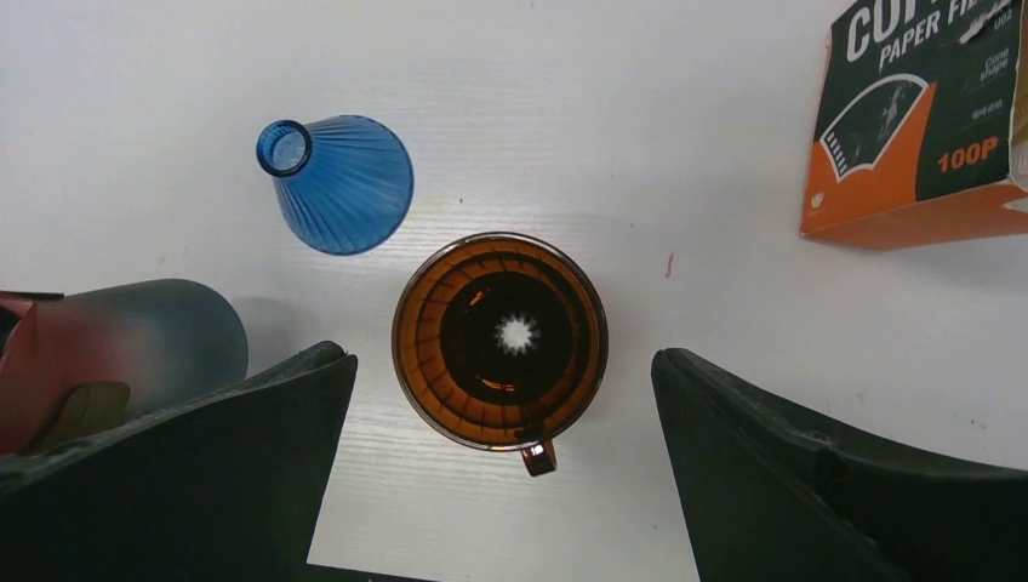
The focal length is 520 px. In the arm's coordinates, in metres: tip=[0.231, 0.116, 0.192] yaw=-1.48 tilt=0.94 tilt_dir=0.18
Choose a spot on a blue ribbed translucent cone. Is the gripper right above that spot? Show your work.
Blue ribbed translucent cone: pixel (337, 160)
Going straight down, the gripper lands at: (541, 334)
Offset right in the picture ~ -0.112 m
Offset up in the picture ~ 0.099 m
Picture right, in the arm's axes = (cos(yaw), sin(yaw)) = (cos(-1.48), sin(-1.48)) = (0.091, -0.996)
Picture up, in the arm's axes = (-sin(yaw), cos(yaw)) = (0.996, 0.091)
Move = offset right * picture right + offset up * picture up = -0.112 * (0.091, -0.996) + 0.099 * (0.996, 0.091) = (0.088, 0.121) m
Target = tip + move = (0.231, 0.116) + (0.088, 0.121) = (0.319, 0.237) m
Length of the move = sqrt(0.088**2 + 0.121**2) = 0.150 m
Lined up (within 0.02 m)? 0.150 >= 0.02, so no
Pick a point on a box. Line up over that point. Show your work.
Box: pixel (919, 157)
Going straight down, the gripper lands at: (541, 334)
Offset right in the picture ~ 0.169 m
Offset up in the picture ~ 0.080 m
Picture right, in the arm's axes = (cos(yaw), sin(yaw)) = (cos(-1.48), sin(-1.48)) = (0.091, -0.996)
Picture up, in the arm's axes = (-sin(yaw), cos(yaw)) = (0.996, 0.091)
Move = offset right * picture right + offset up * picture up = 0.169 * (0.091, -0.996) + 0.080 * (0.996, 0.091) = (0.095, -0.161) m
Target = tip + move = (0.231, 0.116) + (0.095, -0.161) = (0.326, -0.045) m
Length of the move = sqrt(0.095**2 + (-0.161)**2) = 0.187 m
Lined up before moving (within 0.02 m)? 0.187 >= 0.02, so no
